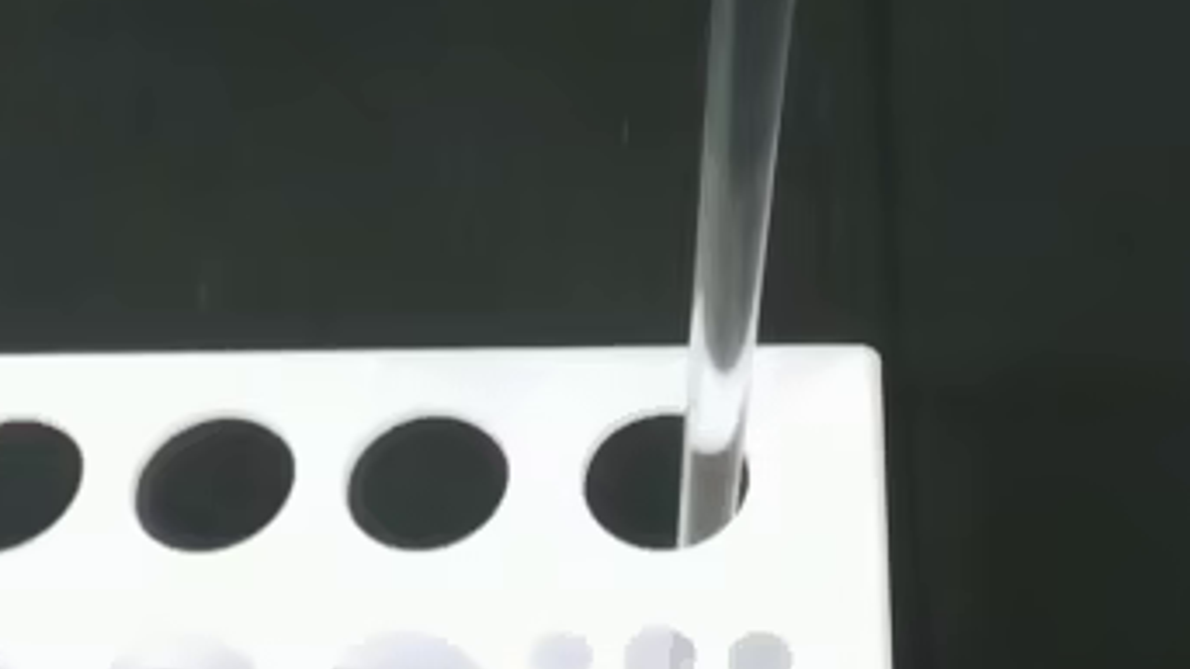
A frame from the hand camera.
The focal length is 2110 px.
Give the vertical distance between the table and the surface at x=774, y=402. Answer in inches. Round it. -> around 3 inches
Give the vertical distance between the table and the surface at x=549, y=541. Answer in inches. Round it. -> around 3 inches
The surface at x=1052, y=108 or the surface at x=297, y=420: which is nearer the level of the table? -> the surface at x=1052, y=108
